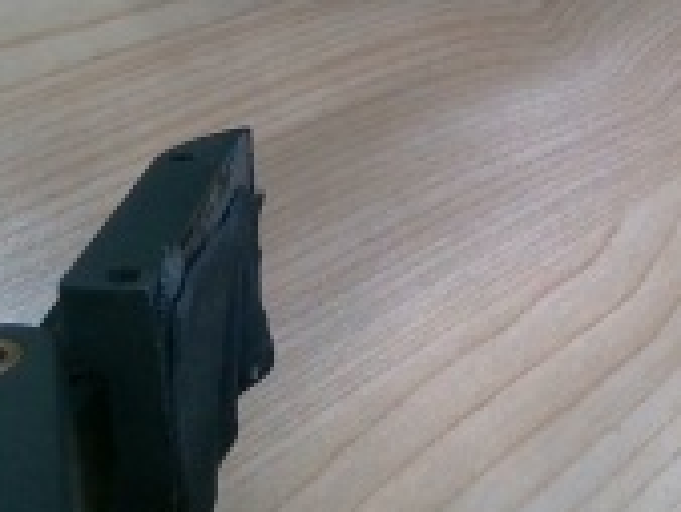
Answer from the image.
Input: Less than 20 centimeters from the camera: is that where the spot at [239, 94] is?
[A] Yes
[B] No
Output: [A] Yes
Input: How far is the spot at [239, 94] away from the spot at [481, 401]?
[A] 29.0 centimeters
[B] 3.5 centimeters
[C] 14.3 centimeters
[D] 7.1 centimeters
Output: [D] 7.1 centimeters
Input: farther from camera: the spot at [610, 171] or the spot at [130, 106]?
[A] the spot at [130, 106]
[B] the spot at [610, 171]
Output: [B] the spot at [610, 171]
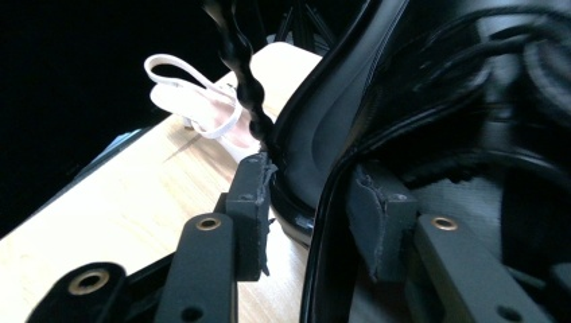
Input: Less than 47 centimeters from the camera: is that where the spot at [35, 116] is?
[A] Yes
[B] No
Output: [B] No
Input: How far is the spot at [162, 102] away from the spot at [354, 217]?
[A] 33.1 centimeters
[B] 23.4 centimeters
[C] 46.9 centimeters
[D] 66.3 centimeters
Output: [A] 33.1 centimeters
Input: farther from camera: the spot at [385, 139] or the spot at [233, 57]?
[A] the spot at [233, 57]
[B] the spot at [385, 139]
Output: [A] the spot at [233, 57]
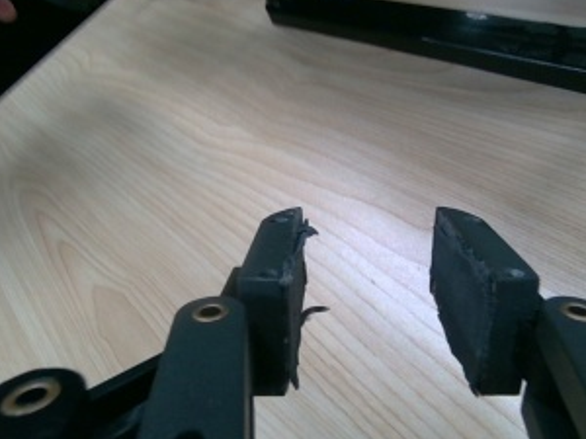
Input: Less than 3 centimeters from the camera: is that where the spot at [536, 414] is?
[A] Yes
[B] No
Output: [B] No
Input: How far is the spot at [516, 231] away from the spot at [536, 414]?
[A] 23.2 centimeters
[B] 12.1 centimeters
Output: [B] 12.1 centimeters
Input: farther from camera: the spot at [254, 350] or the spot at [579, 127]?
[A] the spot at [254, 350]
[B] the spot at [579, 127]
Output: [B] the spot at [579, 127]
